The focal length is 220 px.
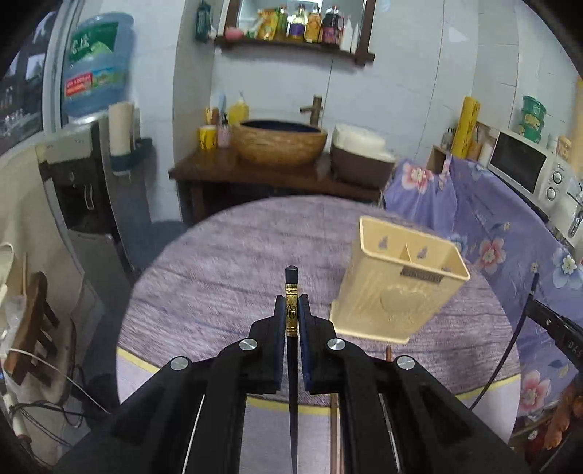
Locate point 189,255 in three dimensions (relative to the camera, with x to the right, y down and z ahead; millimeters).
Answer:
(-191, 20, 385)

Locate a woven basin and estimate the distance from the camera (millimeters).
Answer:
[278, 142], 697 millimeters

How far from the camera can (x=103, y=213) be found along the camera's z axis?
579mm

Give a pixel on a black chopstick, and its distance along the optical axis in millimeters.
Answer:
(291,287), 131 millimeters

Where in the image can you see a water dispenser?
(84, 182)

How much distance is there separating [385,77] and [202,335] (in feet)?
4.259

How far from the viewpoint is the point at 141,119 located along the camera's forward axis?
24.57 inches

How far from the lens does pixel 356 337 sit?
29.9 centimetres

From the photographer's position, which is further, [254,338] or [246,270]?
[246,270]

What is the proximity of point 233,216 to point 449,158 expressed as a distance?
1.114 m

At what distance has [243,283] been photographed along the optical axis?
1.169ft

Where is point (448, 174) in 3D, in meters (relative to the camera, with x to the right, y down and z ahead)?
(0.805, -0.363, 0.906)

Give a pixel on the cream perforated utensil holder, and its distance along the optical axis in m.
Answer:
[396, 287], 0.226 m

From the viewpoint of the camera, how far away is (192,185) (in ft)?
2.538

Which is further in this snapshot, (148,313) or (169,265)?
(169,265)

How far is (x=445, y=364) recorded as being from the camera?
26.0cm

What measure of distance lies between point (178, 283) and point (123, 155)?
1.699ft

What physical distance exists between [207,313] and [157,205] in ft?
2.613

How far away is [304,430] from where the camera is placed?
0.622 feet

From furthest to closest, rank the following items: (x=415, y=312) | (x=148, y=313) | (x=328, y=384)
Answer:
(x=148, y=313), (x=415, y=312), (x=328, y=384)

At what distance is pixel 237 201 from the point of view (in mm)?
1071

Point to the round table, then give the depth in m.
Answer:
[226,291], 0.338 m
